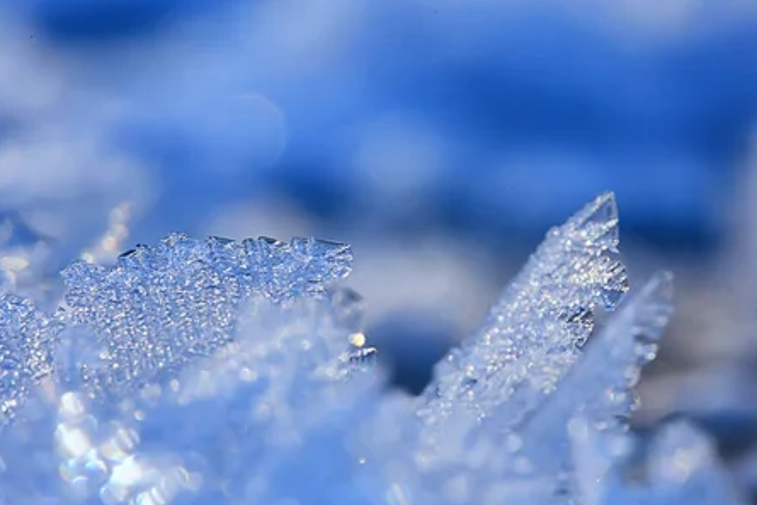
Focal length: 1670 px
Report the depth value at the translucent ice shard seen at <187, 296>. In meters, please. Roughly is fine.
0.09 m
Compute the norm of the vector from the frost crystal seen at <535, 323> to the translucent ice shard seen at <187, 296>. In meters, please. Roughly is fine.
0.02 m
